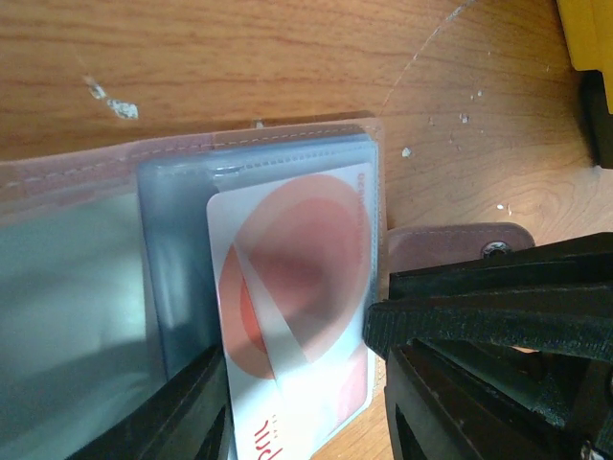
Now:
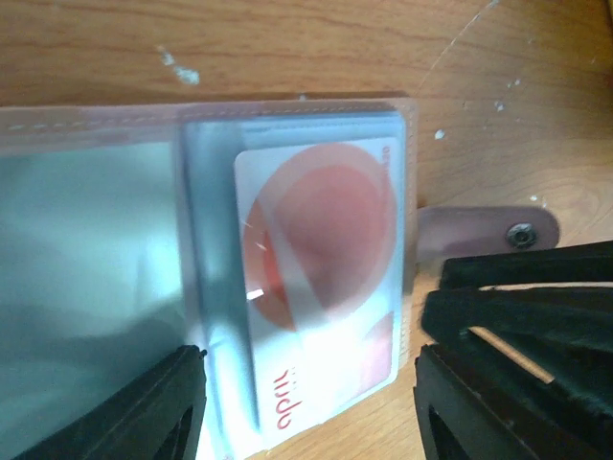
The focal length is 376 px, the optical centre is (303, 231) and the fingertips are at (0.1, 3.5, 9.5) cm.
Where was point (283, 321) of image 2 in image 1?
[263, 371]
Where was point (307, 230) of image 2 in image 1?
[284, 271]
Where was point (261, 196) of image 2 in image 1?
[236, 243]
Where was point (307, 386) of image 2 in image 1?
[288, 430]
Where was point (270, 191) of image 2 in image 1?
[245, 235]
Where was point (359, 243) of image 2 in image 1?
[336, 277]
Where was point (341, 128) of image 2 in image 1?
[315, 159]
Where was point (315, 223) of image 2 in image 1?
[291, 263]
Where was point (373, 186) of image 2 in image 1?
[348, 216]
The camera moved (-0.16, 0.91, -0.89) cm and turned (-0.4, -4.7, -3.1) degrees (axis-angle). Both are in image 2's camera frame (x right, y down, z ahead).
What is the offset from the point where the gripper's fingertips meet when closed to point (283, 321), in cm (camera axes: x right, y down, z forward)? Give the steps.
Same point in image 1: (263, 371)
Lens distortion: small
With the camera's turn undone = (263, 371) rotated by (0.4, 4.7, 3.1) degrees = (287, 366)
Parallax in y = 366 − 321 = 45 px
Pixels from centre = 366 − 231 = 135 px
Depth = (focal length × move down − pixels from centre × move ahead) / parallax = (376 × 0.91 − 135 × (-0.89)) / 45 = (342.16 − (-120.15)) / 45 = 462.31 / 45 = 10.3 cm
Right of the camera = (x − centre x) × depth / focal length = (283 − 303) × 10.3 / 376 = -0.5 cm
Down from the camera = (y − centre y) × depth / focal length = (321 − 231) × 10.3 / 376 = 2.5 cm
From the fingertips = (right, down, depth) − fingertips = (-0.5, 2.5, 10.3) − (0.1, 3.5, 9.5) = (-0.6, -1.0, 0.8) cm
Would closing now pinch that exact spot? maybe
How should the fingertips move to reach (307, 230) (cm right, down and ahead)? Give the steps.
Same point in image 1: (284, 271)
Lens distortion: small
With the camera's turn undone = (284, 271) rotated by (0.4, 4.7, 3.1) degrees = (313, 268)
Parallax in y = 268 − 230 = 38 px
Pixels from centre = 268 − 231 = 37 px
Depth = (focal length × move down − pixels from centre × move ahead) / parallax = (376 × 0.91 − 37 × (-0.89)) / 38 = (342.16 − (-32.93)) / 38 = 375.09 / 38 = 9.9 cm
Right of the camera = (x − centre x) × depth / focal length = (307 − 303) × 9.9 / 376 = 0.1 cm
Down from the camera = (y − centre y) × depth / focal length = (230 − 231) × 9.9 / 376 = 0.0 cm
From the fingertips = (right, down, depth) − fingertips = (0.1, 0.0, 9.9) − (0.1, 3.5, 9.5) = (0.0, -3.5, 0.4) cm
Would closing now pinch that exact spot? no
